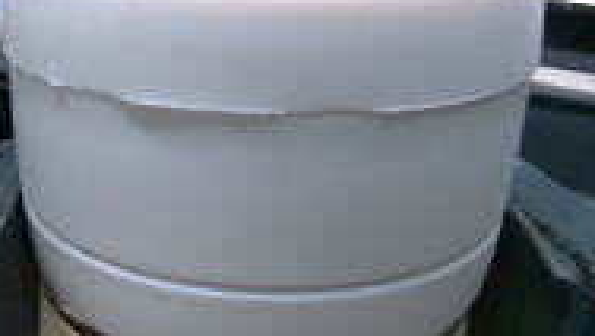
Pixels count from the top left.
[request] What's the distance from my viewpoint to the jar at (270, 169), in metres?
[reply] Somewhere near 0.060 m.
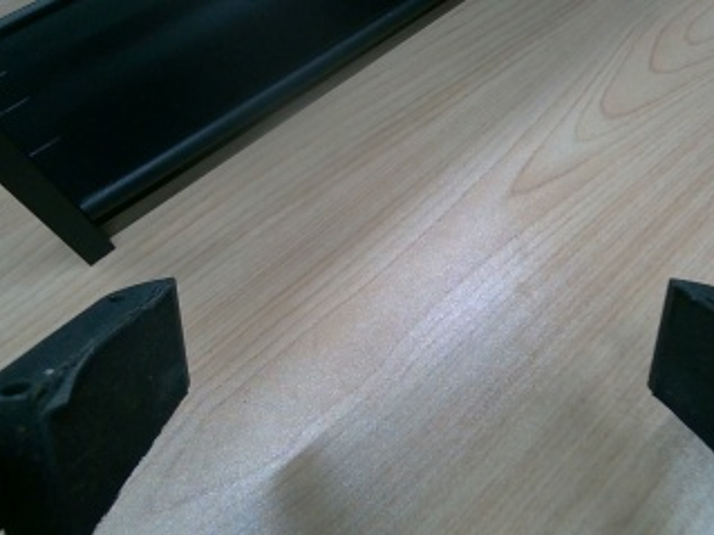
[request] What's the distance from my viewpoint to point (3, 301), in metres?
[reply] Somewhere near 0.182 m.
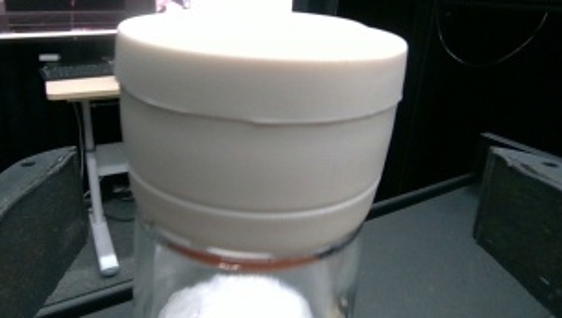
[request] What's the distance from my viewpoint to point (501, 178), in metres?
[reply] Somewhere near 0.088 m.
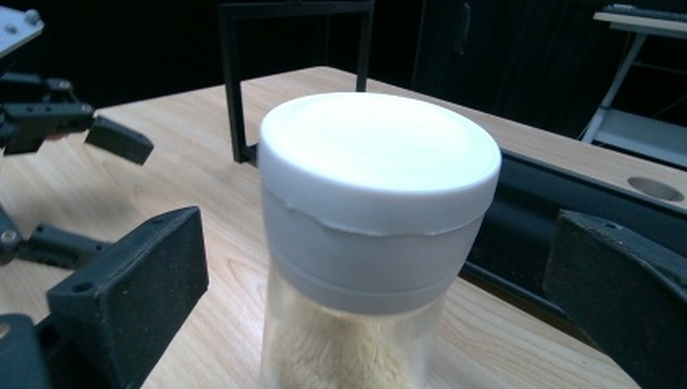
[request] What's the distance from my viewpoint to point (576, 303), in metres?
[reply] Somewhere near 0.082 m.
